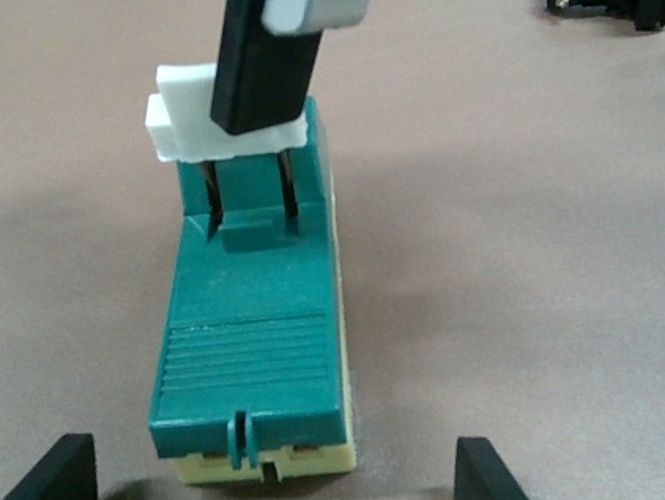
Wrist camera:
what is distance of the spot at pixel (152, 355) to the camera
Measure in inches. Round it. Estimated at 7in.
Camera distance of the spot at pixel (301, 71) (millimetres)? Approximately 147mm.
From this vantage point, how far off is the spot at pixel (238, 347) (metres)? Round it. Around 0.14m.
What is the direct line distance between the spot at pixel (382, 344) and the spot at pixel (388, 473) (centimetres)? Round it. About 4cm.
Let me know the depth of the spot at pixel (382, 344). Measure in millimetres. It's roughly 181mm from the lens.
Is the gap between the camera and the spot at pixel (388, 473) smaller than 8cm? Nope.
